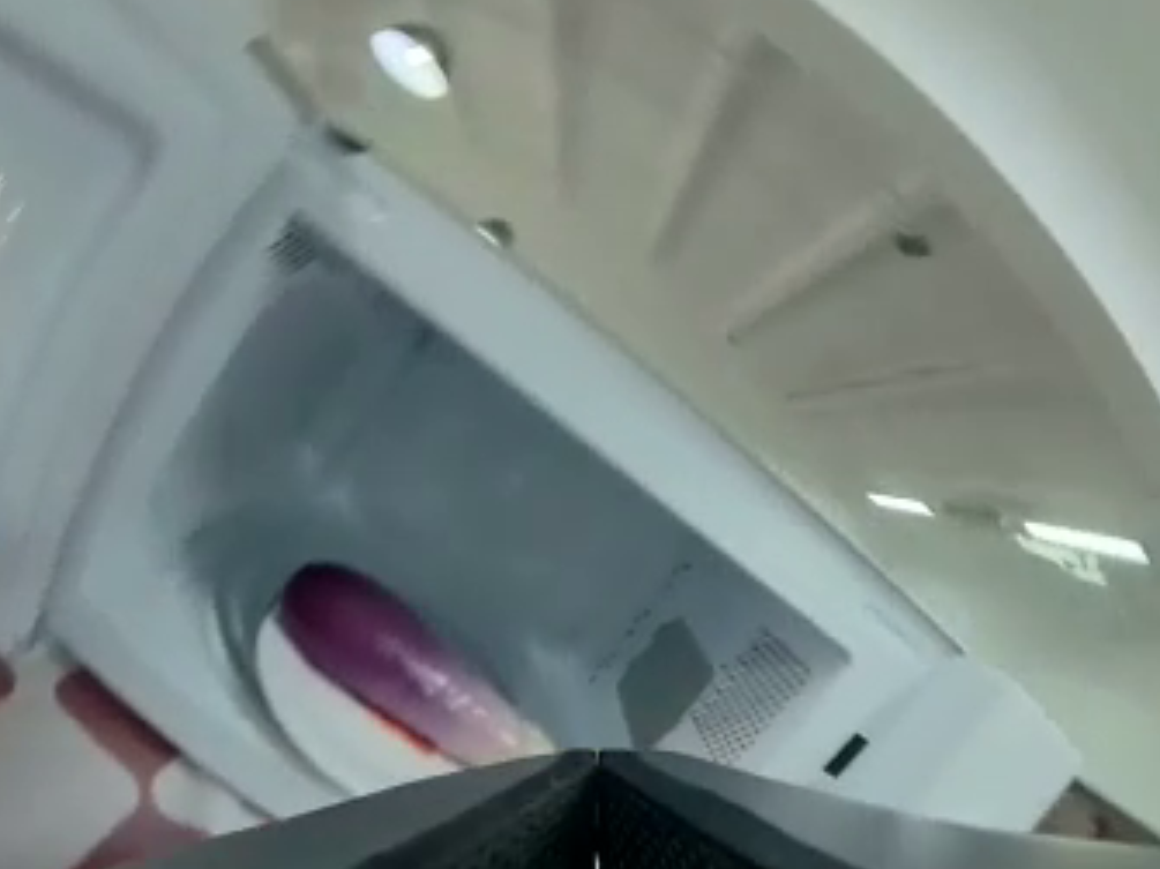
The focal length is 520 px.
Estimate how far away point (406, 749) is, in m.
0.229
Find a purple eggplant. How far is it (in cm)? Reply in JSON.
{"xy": [348, 624], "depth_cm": 22.0}
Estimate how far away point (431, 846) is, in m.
0.063
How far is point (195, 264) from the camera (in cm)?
13.5
